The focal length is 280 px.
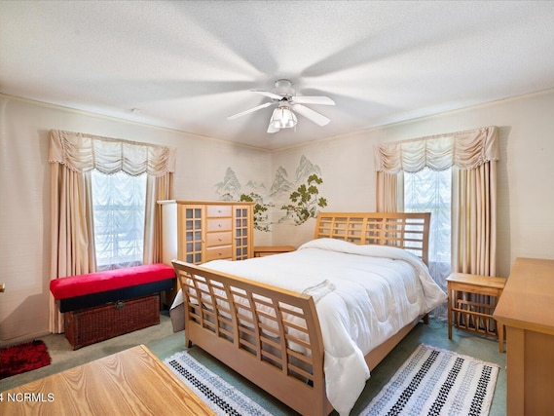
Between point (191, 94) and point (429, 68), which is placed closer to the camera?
point (429, 68)

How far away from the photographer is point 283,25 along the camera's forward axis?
5.78ft

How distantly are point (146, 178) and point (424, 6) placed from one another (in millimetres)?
3517

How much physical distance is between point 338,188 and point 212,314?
283 centimetres

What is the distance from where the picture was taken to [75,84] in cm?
257

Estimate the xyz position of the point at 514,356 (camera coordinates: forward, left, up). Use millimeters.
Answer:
(1306, -1108, -690)

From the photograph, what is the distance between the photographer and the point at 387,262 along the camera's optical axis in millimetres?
2936

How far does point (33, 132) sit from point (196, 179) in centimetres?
193

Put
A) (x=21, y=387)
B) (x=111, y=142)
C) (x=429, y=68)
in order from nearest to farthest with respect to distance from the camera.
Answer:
(x=21, y=387) < (x=429, y=68) < (x=111, y=142)

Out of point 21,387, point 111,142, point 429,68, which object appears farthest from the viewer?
point 111,142

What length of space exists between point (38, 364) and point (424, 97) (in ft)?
14.8

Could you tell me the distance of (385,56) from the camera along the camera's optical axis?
2.10m

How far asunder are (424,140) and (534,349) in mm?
2780

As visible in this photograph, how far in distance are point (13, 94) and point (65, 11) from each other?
6.20 feet

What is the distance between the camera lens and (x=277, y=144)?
16.6ft

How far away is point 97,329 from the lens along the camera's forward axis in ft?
9.63

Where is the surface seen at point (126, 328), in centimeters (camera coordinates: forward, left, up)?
(312, 167, -134)

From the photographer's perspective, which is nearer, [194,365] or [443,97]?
[194,365]

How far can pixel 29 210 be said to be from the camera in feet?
9.90

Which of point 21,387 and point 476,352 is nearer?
point 21,387

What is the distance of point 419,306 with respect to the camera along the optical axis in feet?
9.15

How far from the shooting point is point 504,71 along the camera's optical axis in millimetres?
2362

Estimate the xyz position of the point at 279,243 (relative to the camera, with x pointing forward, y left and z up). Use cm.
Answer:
(533, -6, -67)
